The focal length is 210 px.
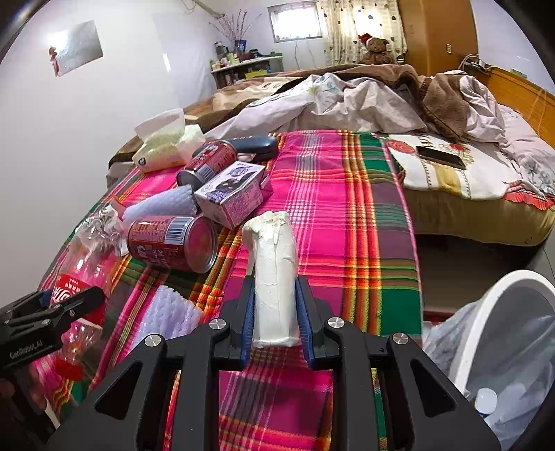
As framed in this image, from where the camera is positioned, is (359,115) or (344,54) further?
(344,54)

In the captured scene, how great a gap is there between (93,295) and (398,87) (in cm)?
87.6

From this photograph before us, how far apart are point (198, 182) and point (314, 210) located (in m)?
0.14

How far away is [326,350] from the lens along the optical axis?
66mm

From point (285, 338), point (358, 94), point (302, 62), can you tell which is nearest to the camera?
point (285, 338)

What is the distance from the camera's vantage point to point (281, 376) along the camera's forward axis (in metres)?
0.12

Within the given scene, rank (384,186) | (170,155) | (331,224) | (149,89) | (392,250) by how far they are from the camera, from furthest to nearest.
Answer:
(149,89) → (170,155) → (384,186) → (331,224) → (392,250)

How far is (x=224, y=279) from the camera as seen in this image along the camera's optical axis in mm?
179

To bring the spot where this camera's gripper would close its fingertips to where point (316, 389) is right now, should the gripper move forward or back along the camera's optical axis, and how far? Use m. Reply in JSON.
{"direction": "back", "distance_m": 0.023}

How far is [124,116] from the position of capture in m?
1.09

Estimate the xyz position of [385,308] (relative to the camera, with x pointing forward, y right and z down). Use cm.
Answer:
(13.3, 8.3, 5.7)

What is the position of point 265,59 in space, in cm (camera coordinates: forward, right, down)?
(164.7, -6.4, -172.8)

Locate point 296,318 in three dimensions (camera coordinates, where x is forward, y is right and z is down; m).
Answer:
(0.095, 0.012, 0.041)

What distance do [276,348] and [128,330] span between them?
143 millimetres

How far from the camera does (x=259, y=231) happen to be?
12.4 cm

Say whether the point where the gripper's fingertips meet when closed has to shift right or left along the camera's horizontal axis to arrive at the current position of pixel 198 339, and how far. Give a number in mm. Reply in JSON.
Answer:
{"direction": "left", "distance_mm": 27}

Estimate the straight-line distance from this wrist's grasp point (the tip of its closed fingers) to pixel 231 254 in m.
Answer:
0.08

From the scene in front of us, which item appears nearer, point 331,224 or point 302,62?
point 331,224

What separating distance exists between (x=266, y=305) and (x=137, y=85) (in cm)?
182.9

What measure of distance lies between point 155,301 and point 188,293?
1.63 inches

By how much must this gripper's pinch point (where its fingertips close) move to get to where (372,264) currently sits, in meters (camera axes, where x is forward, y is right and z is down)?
(0.032, 0.081, -0.009)

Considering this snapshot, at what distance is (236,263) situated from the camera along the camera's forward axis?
188 millimetres

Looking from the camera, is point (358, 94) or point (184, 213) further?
point (358, 94)

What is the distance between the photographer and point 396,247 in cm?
16.6

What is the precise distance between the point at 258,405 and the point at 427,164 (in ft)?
1.88

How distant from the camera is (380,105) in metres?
0.53

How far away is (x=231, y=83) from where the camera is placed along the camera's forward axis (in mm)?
1965
